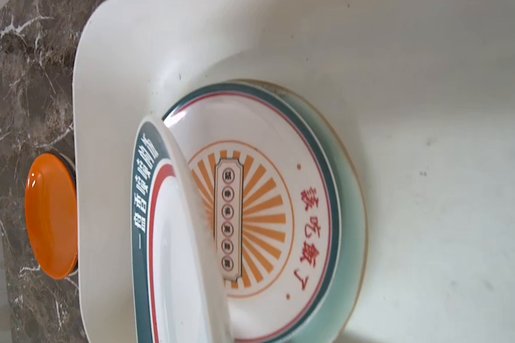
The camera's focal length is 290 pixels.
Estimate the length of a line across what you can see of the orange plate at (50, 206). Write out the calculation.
Actual size ≈ 15.3 cm
Opposite edges: (48, 153), (53, 278)
Size in the image = √((53 - 48)² + (278 - 153)²) = 125 px
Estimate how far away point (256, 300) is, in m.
0.202
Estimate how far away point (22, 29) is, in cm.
44.2
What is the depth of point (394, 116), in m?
0.163
